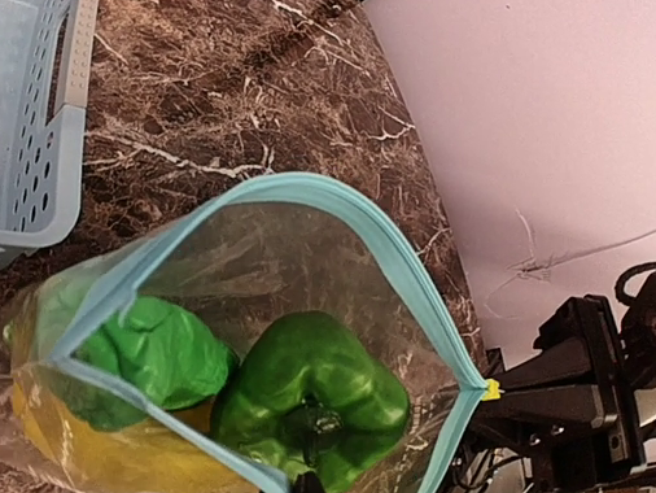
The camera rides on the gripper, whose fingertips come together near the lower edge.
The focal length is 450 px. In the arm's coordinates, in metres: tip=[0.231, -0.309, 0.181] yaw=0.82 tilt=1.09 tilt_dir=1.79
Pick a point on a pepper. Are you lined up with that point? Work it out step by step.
Pepper: pixel (311, 402)
Going straight down, the gripper lands at: (155, 470)
Offset right in the picture ≈ 0.045 m
Offset up in the picture ≈ 0.025 m
Picture right, in the arm's axes = (cos(yaw), sin(yaw)) = (cos(0.82), sin(0.82)) = (0.682, 0.731)
Picture up, in the arm's axes = (-sin(yaw), cos(yaw)) = (-0.731, 0.682)
Move = offset right × picture right + offset up × picture up = 0.045 × (0.682, 0.731) + 0.025 × (-0.731, 0.682) = (0.012, 0.050) m
Goal = tip + move = (0.231, -0.309) + (0.012, 0.050) = (0.243, -0.259) m
Distance to move = √(0.012² + 0.050²) = 0.051 m
Lined up (within 0.02 m)? 0.051 ≥ 0.02, so no
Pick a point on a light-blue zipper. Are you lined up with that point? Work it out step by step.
Light-blue zipper: pixel (113, 292)
Going straight down, the gripper lands at: (155, 470)
Offset right in the picture ≈ -0.031 m
Offset up in the picture ≈ 0.051 m
Picture right, in the arm's axes = (cos(yaw), sin(yaw)) = (cos(0.82), sin(0.82)) = (0.682, 0.731)
Picture up, in the arm's axes = (-sin(yaw), cos(yaw)) = (-0.731, 0.682)
Move = offset right × picture right + offset up × picture up = -0.031 × (0.682, 0.731) + 0.051 × (-0.731, 0.682) = (-0.058, 0.012) m
Goal = tip + move = (0.231, -0.309) + (-0.058, 0.012) = (0.173, -0.297) m
Distance to move = √((-0.058)² + 0.012²) = 0.059 m
Lined up (within 0.02 m)? 0.059 ≥ 0.02, so no
